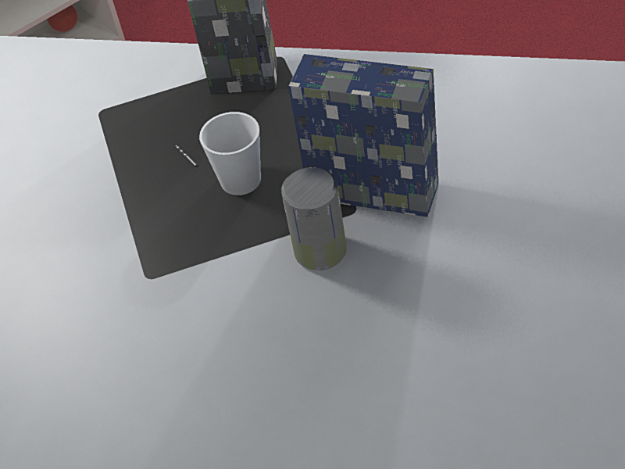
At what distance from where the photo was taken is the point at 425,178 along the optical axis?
1.346 metres

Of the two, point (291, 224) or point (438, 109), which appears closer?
point (291, 224)

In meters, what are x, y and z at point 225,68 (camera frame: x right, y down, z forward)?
(-0.123, -0.234, 1.563)

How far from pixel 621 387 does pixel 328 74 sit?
0.485 meters

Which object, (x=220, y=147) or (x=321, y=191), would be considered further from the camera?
(x=220, y=147)

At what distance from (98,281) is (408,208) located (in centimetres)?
40.1

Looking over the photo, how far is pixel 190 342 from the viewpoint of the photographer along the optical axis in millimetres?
1317

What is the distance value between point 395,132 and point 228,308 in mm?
292

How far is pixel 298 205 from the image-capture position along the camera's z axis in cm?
127.7

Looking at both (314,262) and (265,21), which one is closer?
(314,262)

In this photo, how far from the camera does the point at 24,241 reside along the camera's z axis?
1457 millimetres

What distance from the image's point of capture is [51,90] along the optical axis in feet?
5.415

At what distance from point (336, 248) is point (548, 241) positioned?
260mm

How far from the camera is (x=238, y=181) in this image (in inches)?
56.67

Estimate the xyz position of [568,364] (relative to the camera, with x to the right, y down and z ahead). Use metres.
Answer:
(0.285, 0.145, 1.235)

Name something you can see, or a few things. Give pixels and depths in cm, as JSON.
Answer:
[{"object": "cup", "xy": [230, 138], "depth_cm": 146.4}]

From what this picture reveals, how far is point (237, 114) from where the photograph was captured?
1438 mm

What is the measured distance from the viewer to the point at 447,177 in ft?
4.730
